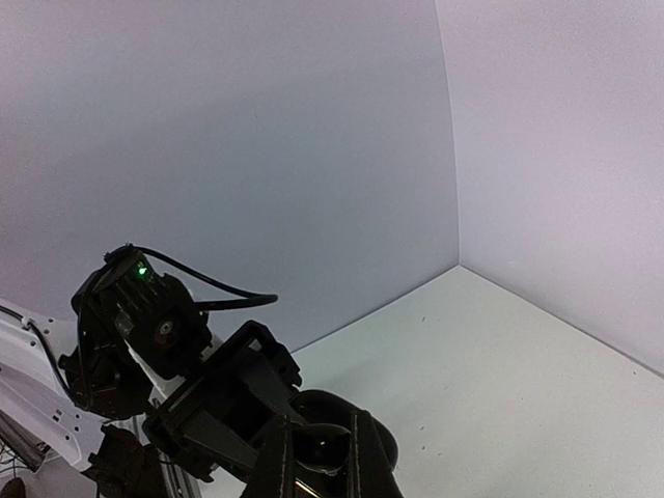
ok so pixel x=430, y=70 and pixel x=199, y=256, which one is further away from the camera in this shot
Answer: The more distant is pixel x=430, y=70.
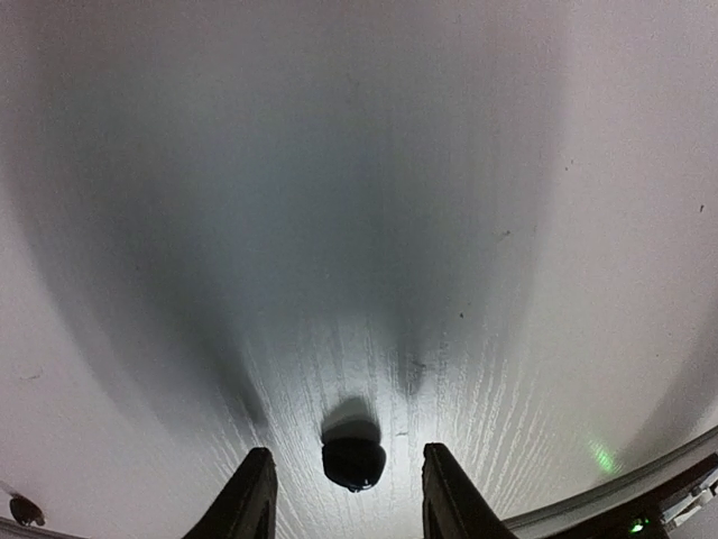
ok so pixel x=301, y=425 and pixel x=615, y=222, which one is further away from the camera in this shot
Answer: The more distant is pixel x=301, y=425.
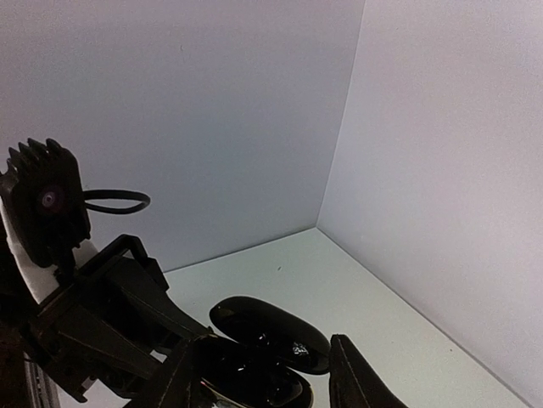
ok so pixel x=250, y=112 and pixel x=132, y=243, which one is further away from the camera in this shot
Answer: The more distant is pixel x=250, y=112.
